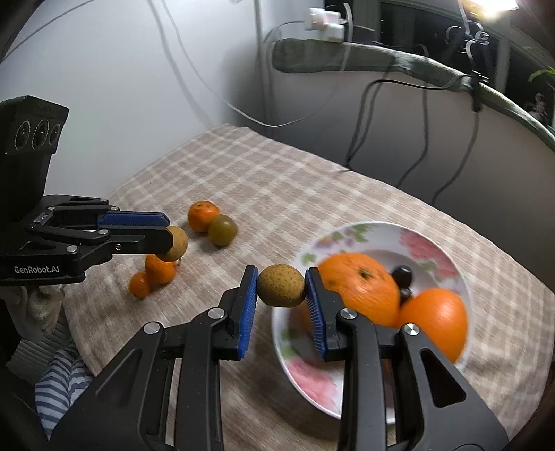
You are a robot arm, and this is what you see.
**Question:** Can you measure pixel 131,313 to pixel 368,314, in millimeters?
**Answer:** 219 millimeters.

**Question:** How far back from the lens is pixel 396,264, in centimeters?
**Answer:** 18.3 centimeters.

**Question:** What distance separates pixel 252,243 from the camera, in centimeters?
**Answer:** 23.0 centimeters.

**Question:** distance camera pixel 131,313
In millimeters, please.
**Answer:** 167 millimeters.

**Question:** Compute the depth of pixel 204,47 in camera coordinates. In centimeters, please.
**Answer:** 32.3 centimeters.

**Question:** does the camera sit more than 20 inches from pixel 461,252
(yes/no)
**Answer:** No.

